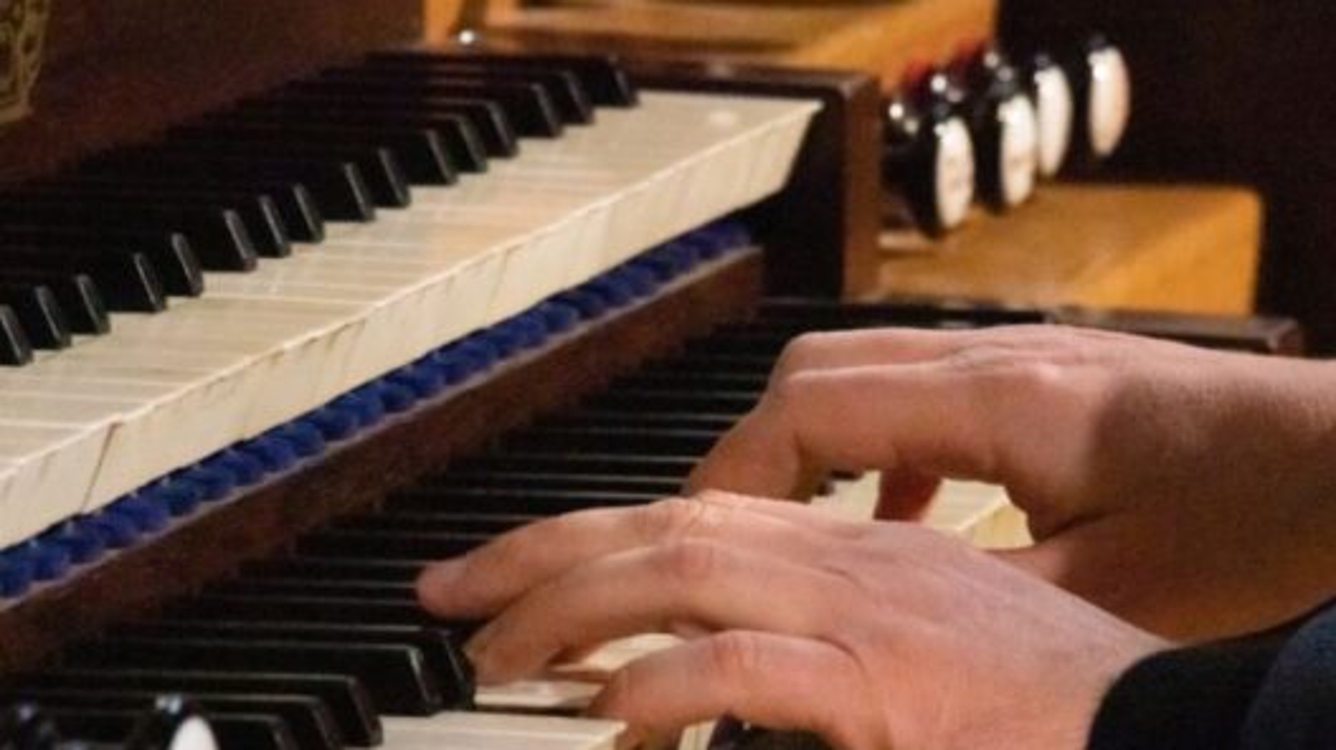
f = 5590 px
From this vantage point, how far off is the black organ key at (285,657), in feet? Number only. 4.1
